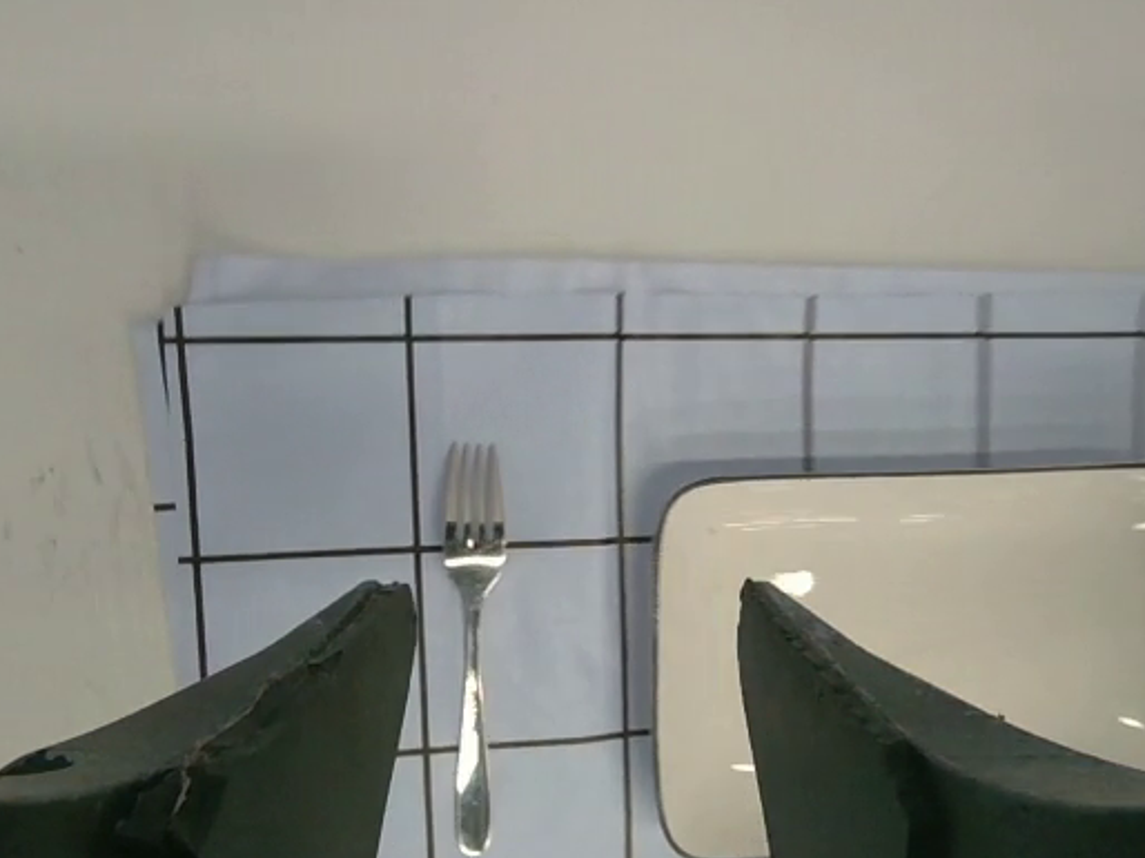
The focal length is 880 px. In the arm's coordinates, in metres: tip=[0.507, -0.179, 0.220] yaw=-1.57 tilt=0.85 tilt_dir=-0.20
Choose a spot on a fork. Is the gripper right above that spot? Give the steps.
Fork: at (473, 542)
Spot straight below the gripper: (470, 517)
Error right in the image ≈ 0.001 m
Error up in the image ≈ -0.010 m
Image right, in the arm's axes = (cos(yaw), sin(yaw)) = (cos(-1.57), sin(-1.57)) = (0.001, -1.000)
Image up, in the arm's axes = (-sin(yaw), cos(yaw)) = (1.000, 0.001)
Move = error right · image right + error up · image up = 0.001 · (0.001, -1.000) + (-0.010) · (1.000, 0.001) = (-0.010, -0.001) m
Goal = tip + move = (0.507, -0.179) + (-0.010, -0.001) = (0.497, -0.180) m
Length of the move = √((-0.010)² + (-0.001)²) = 0.010 m
Lined up (within 0.02 m)? 0.010 < 0.02, so yes
